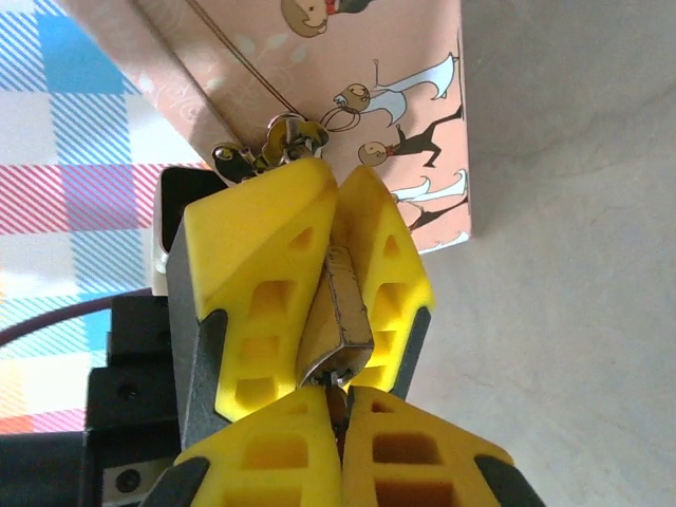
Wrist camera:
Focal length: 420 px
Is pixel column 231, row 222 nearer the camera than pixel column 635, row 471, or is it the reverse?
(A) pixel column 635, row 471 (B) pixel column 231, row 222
B
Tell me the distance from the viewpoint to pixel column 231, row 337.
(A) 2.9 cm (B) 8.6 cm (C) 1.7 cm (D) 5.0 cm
B
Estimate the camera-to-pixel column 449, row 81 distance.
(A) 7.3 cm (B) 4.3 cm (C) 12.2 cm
C
